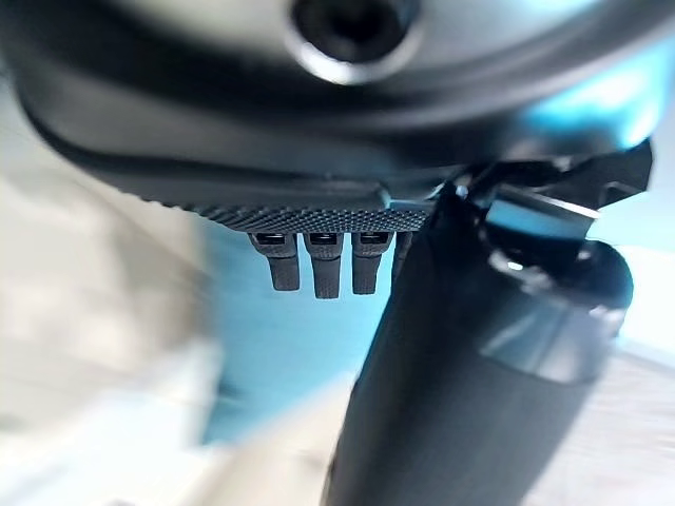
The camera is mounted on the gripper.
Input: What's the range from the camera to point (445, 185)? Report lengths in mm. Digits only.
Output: 65
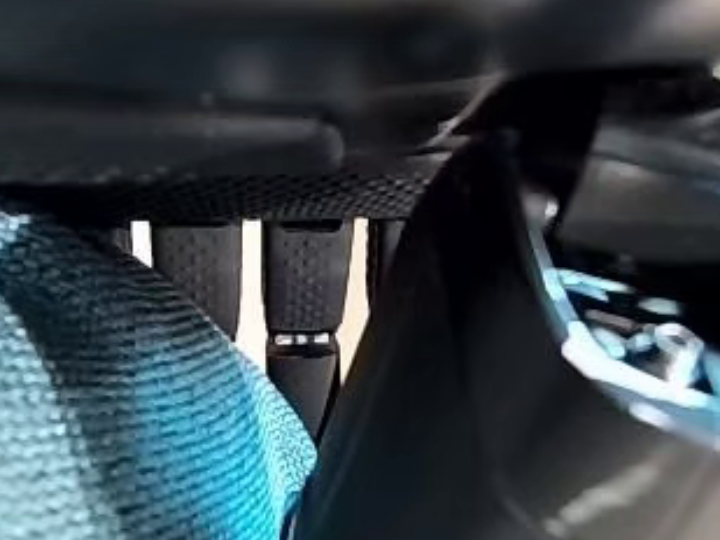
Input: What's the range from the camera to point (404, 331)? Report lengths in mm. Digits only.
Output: 72
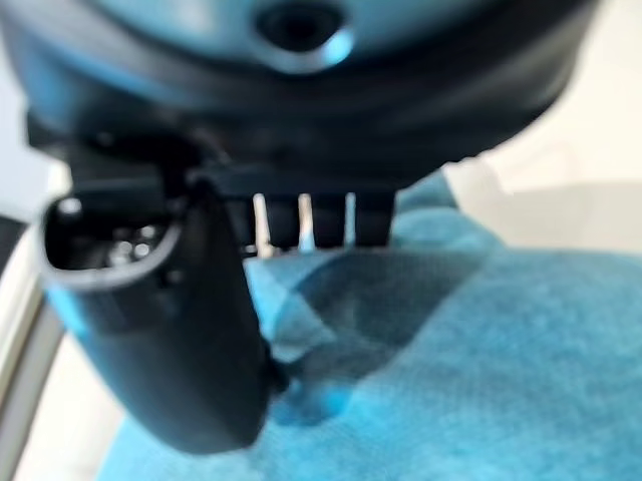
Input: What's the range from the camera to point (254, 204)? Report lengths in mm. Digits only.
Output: 120
